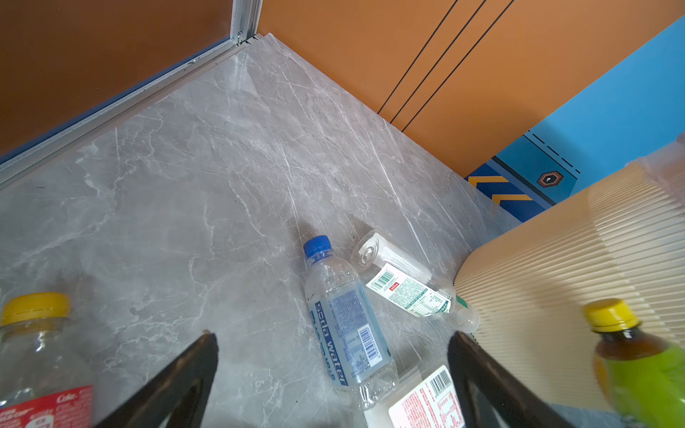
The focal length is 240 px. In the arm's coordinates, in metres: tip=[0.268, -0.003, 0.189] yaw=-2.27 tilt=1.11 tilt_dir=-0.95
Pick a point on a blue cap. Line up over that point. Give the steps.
Blue cap: pixel (317, 244)
Where the gripper would land: (247, 367)
Offset right in the image ≈ 0.052 m
Offset up in the image ≈ 0.113 m
Image right, in the arm's axes = (cos(yaw), sin(yaw)) = (cos(-2.27), sin(-2.27)) = (-0.644, -0.765)
Image up, in the arm's axes = (-sin(yaw), cos(yaw)) = (0.765, -0.644)
Move = offset right * image right + offset up * image up = 0.052 * (-0.644, -0.765) + 0.113 * (0.765, -0.644) = (0.053, -0.113) m
Target = tip + move = (0.268, -0.003) + (0.053, -0.113) = (0.321, -0.116) m
Distance to move = sqrt(0.053^2 + (-0.113)^2) = 0.125 m
Already lined up (within 0.02 m)? 0.125 >= 0.02, so no
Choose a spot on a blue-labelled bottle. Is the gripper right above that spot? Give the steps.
Blue-labelled bottle: pixel (362, 370)
Where the gripper would land: (247, 367)
Offset right in the image ≈ 0.095 m
Offset up in the image ≈ -0.004 m
Image right, in the arm's axes = (cos(yaw), sin(yaw)) = (cos(-2.27), sin(-2.27)) = (-0.644, -0.765)
Image up, in the arm's axes = (-sin(yaw), cos(yaw)) = (0.765, -0.644)
Move = offset right * image right + offset up * image up = 0.095 * (-0.644, -0.765) + (-0.004) * (0.765, -0.644) = (-0.064, -0.070) m
Target = tip + move = (0.268, -0.003) + (-0.064, -0.070) = (0.204, -0.073) m
Distance to move = sqrt((-0.064)^2 + (-0.070)^2) = 0.095 m
Lined up (within 0.02 m)? 0.095 >= 0.02, so no
